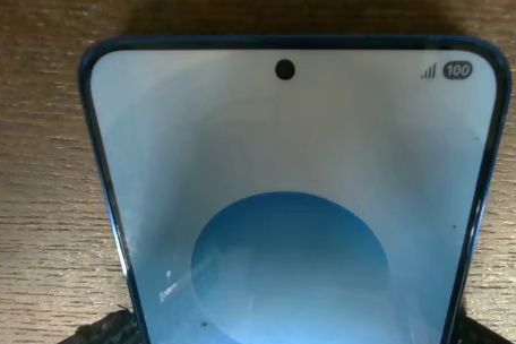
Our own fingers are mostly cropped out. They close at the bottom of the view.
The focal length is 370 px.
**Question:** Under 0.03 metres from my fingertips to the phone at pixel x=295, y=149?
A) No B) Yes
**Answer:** A) No

